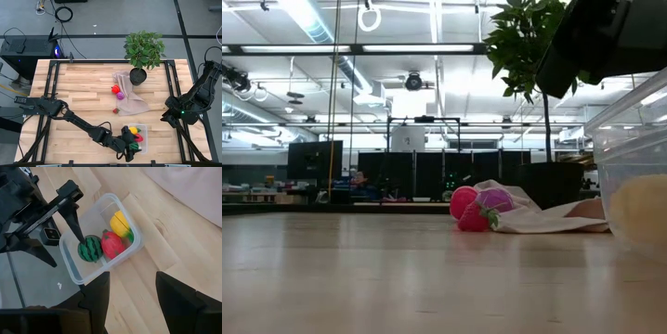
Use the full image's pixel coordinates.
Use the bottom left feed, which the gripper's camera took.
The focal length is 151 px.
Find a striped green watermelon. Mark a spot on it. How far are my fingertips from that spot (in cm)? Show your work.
Where the fingertips would meet: at (135, 277), depth ≈ 10.9 cm
Striped green watermelon: at (89, 249), depth ≈ 33.5 cm
Forward = object depth - fingertip depth = 33.5 - 10.9 = 22.6 cm
Right of the fingertips ≈ -8.0 cm
Down from the fingertips ≈ -2.4 cm
Straight-line distance = sqrt(forward^2 + right^2 + down^2) = sqrt(22.6^2 + (-8.0)^2 + (-2.4)^2) = 24.1 cm
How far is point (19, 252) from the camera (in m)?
2.05
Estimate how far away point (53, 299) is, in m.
1.67
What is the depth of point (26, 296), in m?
1.91
